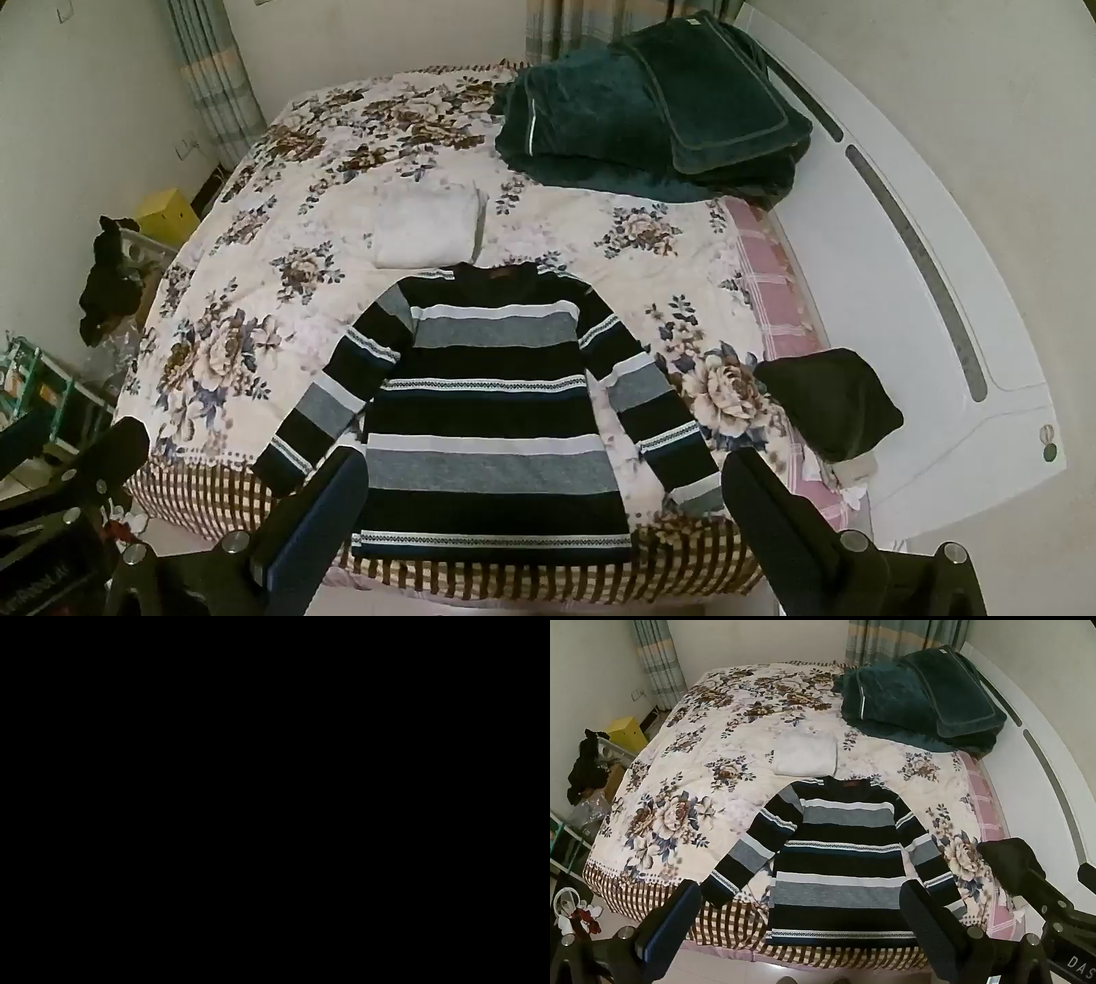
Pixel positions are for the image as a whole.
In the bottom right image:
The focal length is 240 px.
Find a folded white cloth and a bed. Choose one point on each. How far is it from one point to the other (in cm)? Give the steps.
Folded white cloth: pixel (805, 756), depth ≈ 90.2 cm
Bed: pixel (719, 741), depth ≈ 103.5 cm
Offset in the image plane ≈ 41.0 cm
Depth offset = 103.5 - 90.2 = 13.3 cm
Straight-line distance = √(offset in the image plane² + depth offset²) = √(41.0² + 13.3²) = 43.1 cm
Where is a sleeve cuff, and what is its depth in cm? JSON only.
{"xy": [723, 888], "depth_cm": 65.8}
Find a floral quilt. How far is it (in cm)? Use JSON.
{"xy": [672, 819], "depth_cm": 81.0}
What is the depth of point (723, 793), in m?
0.873
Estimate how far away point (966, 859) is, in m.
0.693
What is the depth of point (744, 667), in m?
1.443
